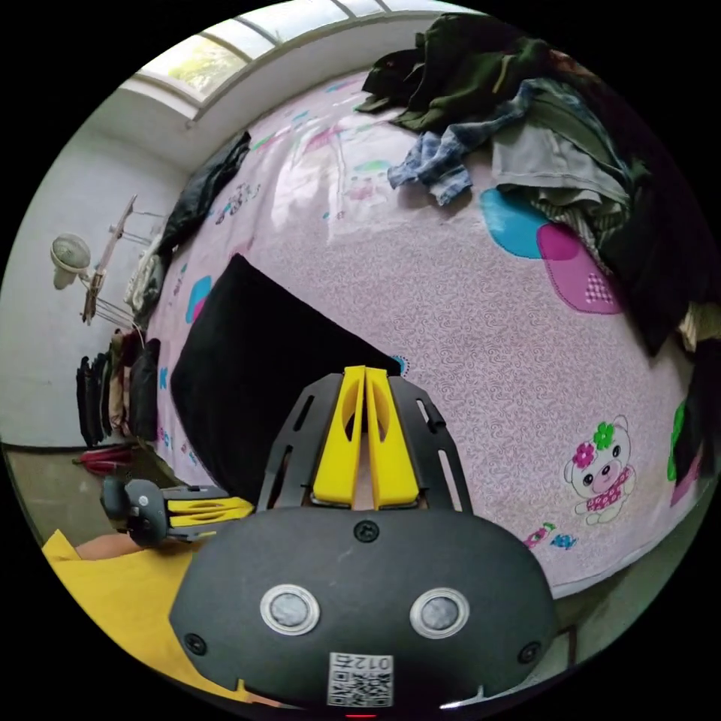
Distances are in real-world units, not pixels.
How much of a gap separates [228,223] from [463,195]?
0.583 metres

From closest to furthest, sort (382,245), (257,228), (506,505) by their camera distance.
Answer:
(506,505)
(382,245)
(257,228)

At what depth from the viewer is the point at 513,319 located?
0.606 ft

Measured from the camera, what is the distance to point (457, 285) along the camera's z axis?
21.0cm

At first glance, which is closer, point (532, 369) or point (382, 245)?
point (532, 369)

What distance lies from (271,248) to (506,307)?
0.382m

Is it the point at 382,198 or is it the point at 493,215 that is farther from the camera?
the point at 382,198

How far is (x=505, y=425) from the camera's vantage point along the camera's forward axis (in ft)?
0.586

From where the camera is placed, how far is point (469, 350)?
201 millimetres

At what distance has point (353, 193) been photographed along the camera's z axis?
277mm

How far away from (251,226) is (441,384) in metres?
0.504

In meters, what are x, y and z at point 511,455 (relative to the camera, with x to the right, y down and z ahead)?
(0.152, 0.090, 0.171)

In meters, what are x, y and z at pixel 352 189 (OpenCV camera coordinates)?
(-0.017, -0.297, 0.279)

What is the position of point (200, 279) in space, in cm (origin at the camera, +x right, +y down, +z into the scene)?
(-44.7, -24.1, 44.7)

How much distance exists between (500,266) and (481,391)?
144 mm

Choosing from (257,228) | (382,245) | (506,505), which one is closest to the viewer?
(506,505)

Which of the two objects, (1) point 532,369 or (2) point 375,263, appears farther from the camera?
(2) point 375,263

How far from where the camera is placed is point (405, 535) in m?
0.043

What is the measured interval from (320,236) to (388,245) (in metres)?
0.118

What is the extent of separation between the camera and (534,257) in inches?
6.93

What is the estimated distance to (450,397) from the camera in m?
0.203

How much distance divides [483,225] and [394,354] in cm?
20.1

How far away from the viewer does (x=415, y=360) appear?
0.220 meters
